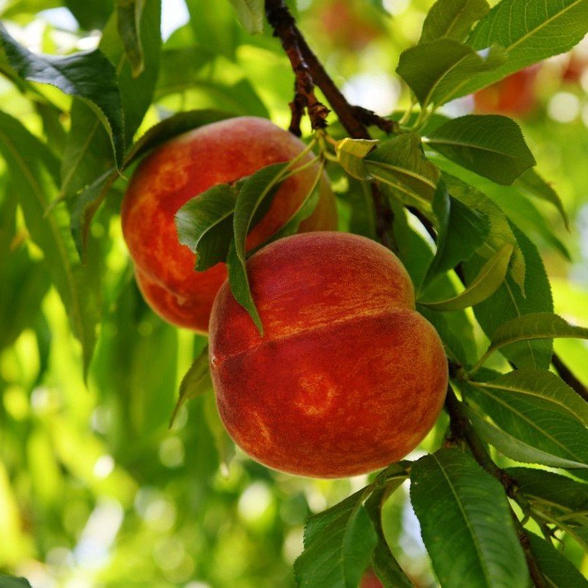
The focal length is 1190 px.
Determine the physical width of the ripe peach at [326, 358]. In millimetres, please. 75mm
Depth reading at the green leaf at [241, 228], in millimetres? 376mm
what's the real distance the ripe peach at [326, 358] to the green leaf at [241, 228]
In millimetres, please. 52mm
